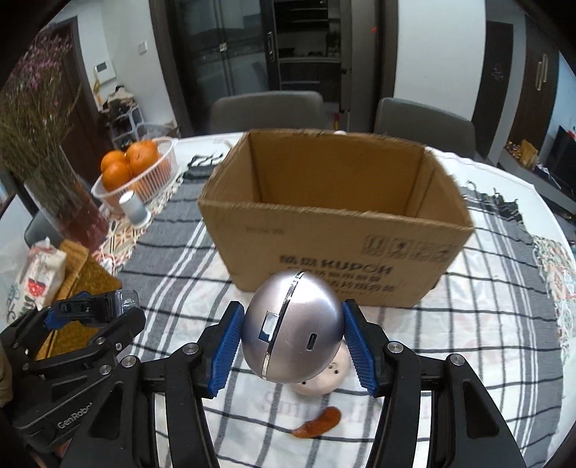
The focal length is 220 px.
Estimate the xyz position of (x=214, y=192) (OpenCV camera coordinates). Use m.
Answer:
(-0.071, -0.052, 0.192)

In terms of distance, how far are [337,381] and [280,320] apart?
13.5cm

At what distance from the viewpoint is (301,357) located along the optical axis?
0.335ft

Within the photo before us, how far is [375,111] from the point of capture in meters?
1.315

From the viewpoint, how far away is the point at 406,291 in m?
0.210

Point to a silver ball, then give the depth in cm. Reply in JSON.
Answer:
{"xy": [292, 328], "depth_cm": 10.1}

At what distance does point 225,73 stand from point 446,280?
1.692 meters

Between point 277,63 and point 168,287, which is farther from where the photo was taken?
point 277,63

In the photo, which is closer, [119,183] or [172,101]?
[119,183]

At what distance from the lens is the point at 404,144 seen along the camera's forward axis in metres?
0.223

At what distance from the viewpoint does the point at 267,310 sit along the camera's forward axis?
10.6cm

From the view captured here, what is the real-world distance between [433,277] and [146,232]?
46.1 centimetres

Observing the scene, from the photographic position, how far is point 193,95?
4.261 feet

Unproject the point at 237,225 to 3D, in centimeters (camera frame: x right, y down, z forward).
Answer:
(-4.3, -1.8, 17.5)

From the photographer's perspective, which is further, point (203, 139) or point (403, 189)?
point (203, 139)

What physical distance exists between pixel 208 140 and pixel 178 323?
1.852 ft

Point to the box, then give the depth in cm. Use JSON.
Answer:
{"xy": [335, 223], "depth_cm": 15.3}

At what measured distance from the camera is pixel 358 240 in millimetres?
162

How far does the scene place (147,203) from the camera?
43.1 centimetres
